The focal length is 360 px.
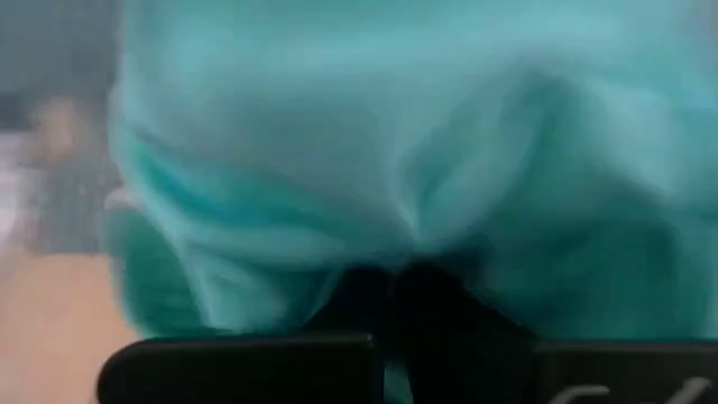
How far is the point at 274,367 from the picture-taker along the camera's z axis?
3.5cm

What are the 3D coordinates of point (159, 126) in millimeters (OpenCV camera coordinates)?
(-66, -26, 117)

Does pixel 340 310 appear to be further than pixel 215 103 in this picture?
No

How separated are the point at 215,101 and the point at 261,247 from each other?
0.155ft

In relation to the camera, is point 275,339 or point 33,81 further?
point 33,81

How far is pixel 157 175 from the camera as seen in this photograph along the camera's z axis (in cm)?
12.0

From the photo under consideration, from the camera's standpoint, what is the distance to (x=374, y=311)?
0.230ft

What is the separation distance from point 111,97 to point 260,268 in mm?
112

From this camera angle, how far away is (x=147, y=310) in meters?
0.138

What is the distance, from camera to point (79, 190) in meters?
0.173

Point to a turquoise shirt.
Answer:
[393,135]

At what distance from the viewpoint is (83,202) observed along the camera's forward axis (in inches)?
6.86

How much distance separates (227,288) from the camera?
11.6 cm

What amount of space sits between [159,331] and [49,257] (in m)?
0.086

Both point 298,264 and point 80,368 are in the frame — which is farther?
point 80,368

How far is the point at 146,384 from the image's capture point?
0.036 metres

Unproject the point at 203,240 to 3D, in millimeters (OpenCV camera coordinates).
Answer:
(-50, 11, 116)
